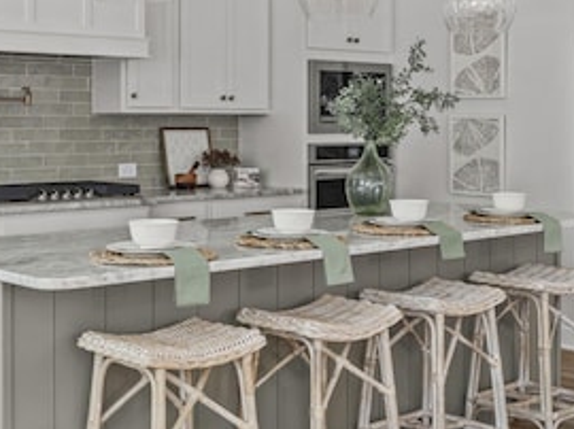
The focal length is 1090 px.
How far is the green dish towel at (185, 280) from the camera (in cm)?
302.3
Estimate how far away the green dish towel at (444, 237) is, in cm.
387.5
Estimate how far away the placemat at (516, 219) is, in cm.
432.8
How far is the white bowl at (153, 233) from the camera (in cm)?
313.3
